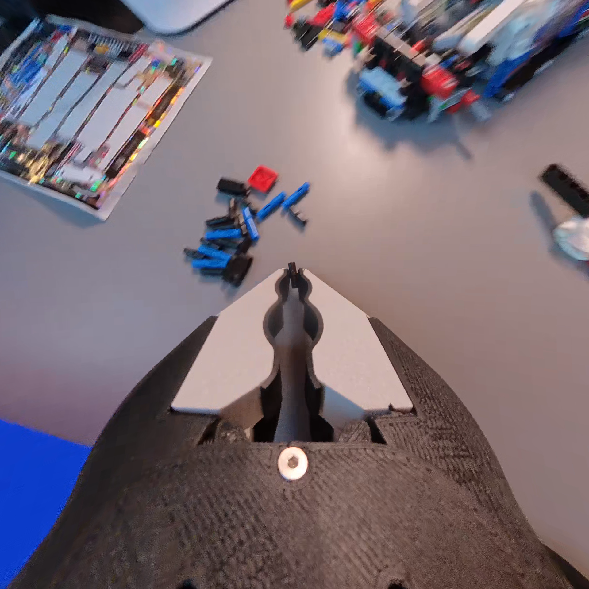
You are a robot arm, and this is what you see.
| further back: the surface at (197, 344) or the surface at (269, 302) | the surface at (269, 302) |
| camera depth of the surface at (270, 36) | 213 mm |
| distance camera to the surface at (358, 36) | 174 mm |
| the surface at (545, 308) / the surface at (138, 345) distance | 251 mm |
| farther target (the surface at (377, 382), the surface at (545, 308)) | the surface at (545, 308) |
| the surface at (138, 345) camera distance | 162 mm |
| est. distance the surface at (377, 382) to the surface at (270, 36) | 288 mm |
